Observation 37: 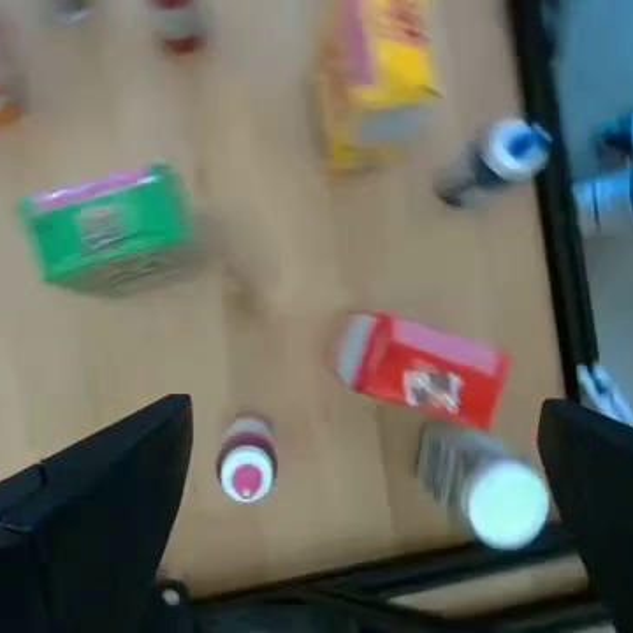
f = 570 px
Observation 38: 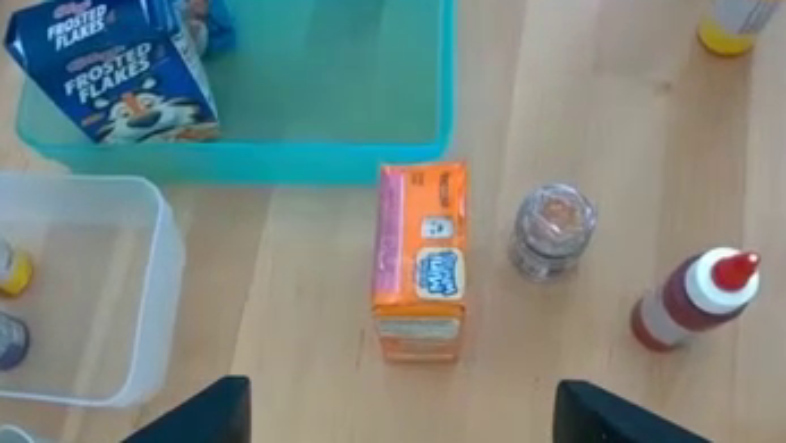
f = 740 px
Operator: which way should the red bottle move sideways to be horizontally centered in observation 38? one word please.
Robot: left
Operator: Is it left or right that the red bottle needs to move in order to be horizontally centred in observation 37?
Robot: right
